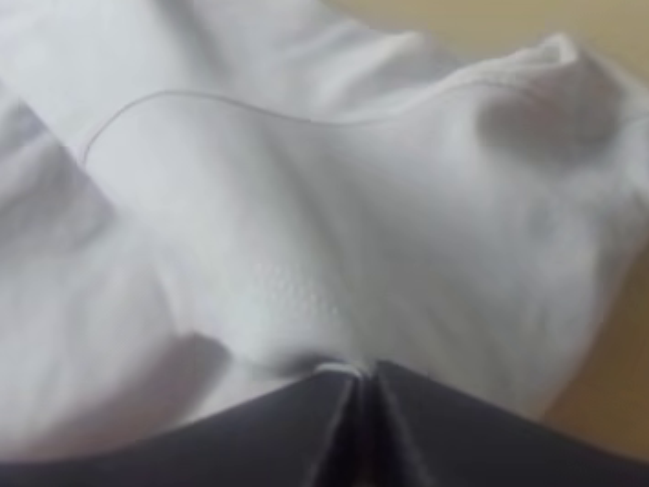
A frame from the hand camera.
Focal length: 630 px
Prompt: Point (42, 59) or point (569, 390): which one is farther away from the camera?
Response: point (42, 59)

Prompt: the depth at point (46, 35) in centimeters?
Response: 26.4 cm

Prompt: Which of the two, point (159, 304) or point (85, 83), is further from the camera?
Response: point (85, 83)

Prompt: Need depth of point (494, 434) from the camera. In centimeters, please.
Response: 6.5 cm

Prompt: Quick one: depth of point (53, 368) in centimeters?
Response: 19.8 cm

